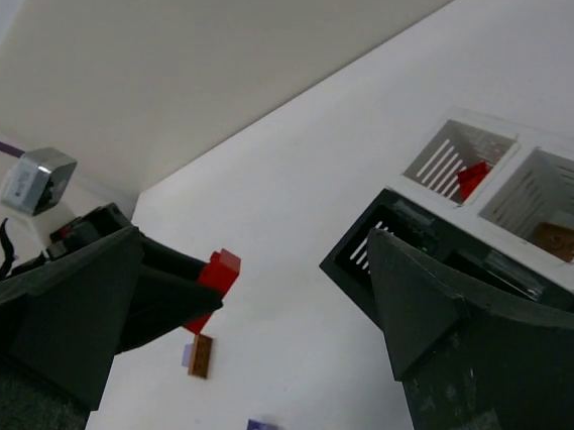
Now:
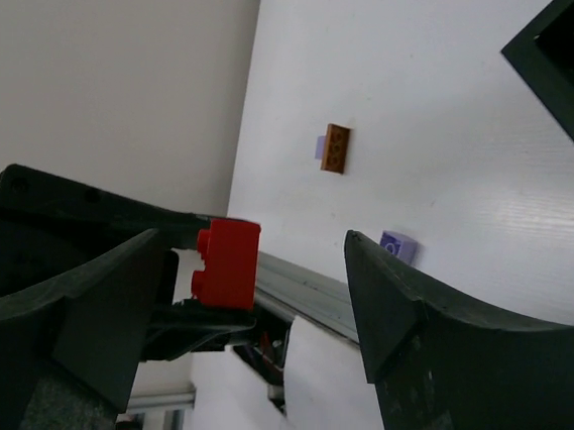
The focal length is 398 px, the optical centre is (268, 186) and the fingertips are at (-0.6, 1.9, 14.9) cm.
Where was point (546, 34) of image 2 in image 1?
[338, 258]
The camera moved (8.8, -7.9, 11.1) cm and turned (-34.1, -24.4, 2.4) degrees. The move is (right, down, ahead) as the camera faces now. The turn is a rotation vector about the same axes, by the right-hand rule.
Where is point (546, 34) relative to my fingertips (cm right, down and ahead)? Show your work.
Same point in image 1: (338, 258)
Lens distortion: small
With the camera's turn undone = (338, 258) rotated by (34.1, 24.4, -2.4) degrees = (561, -14)
Disparity in y = -14 − 34 = -48 px
Pixels from centre = -14 − 186 = -200 px
Depth = (focal length × move down − pixels from centre × move ahead) ÷ disparity = (398 × (-7.9) − (-200) × 11.1) ÷ (-48) = (-3144.2 − (-2220)) ÷ (-48) = -924.2 ÷ (-48) = 19.3 cm
Right of the camera ≈ 13.7 cm
Down from the camera ≈ -7.5 cm
From the fingertips = (right, down, depth) − fingertips = (13.7, -7.5, 19.3) − (-0.6, 1.9, 14.9) = (14.3, -9.4, 4.4) cm
Between the fingers? no
